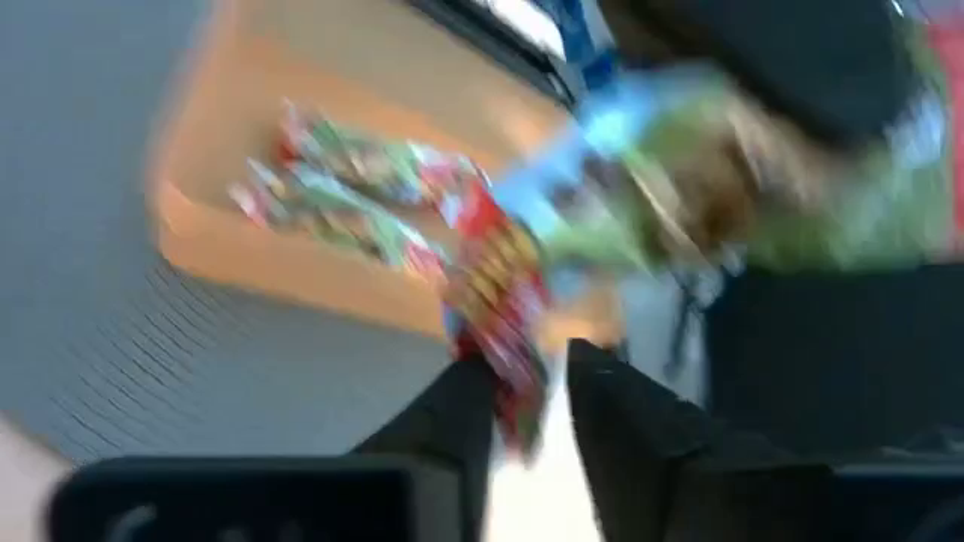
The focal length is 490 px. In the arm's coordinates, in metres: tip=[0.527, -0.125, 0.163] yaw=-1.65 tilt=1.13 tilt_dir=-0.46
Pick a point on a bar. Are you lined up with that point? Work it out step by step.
Bar: pixel (505, 307)
Spot straight below the gripper: (292, 480)
Gap right in the picture ≈ -0.014 m, after correcting for the viewing angle (in raw pixels, the point is right of the landing spot)
Gap up in the picture ≈ 0.003 m
Picture right, in the arm's axes = (cos(yaw), sin(yaw)) = (cos(-1.65), sin(-1.65)) = (-0.079, -0.997)
Picture up, in the arm's axes = (-sin(yaw), cos(yaw)) = (0.997, -0.079)
Move = gap right × picture right + gap up × picture up = -0.014 × (-0.079, -0.997) + 0.003 × (0.997, -0.079) = (0.004, 0.014) m
New position = tip + move = (0.527, -0.125) + (0.004, 0.014) = (0.531, -0.111) m
Length of the move = √(0.004² + 0.014²) = 0.015 m
Lined up (within 0.02 m)? 0.015 < 0.02, so yes
